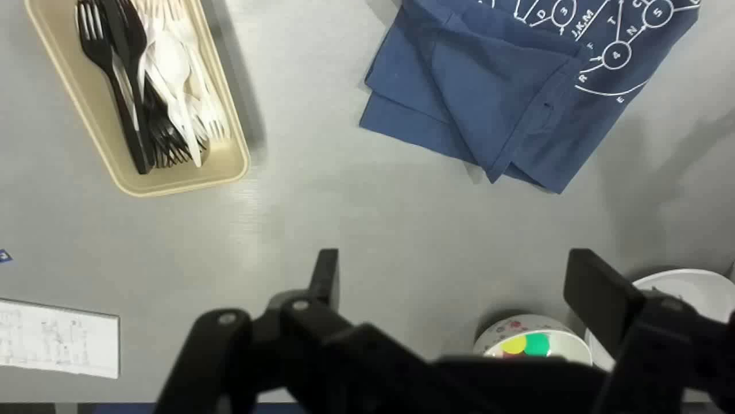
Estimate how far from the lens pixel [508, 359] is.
0.097 meters
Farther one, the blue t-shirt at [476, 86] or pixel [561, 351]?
Pixel [561, 351]
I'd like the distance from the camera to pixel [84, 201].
0.519 meters
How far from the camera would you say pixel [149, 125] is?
0.463 meters
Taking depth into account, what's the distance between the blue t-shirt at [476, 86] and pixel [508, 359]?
0.412 meters
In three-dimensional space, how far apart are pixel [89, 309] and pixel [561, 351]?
0.691 meters
